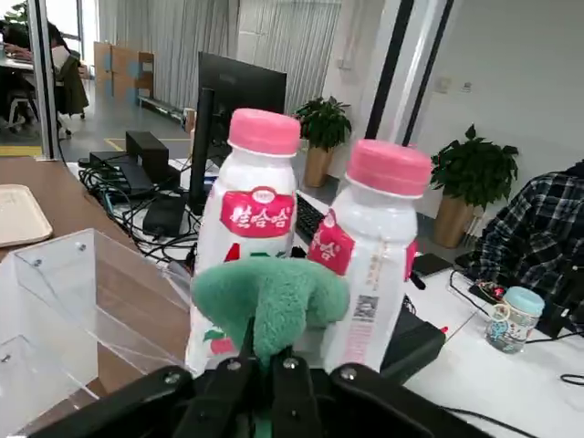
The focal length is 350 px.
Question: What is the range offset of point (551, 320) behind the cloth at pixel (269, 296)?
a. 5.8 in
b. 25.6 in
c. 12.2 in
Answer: b

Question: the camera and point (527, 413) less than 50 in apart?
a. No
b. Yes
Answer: b

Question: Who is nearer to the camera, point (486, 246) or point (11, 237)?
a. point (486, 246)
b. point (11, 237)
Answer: b

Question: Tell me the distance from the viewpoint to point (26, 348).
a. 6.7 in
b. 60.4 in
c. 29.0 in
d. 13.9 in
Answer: d

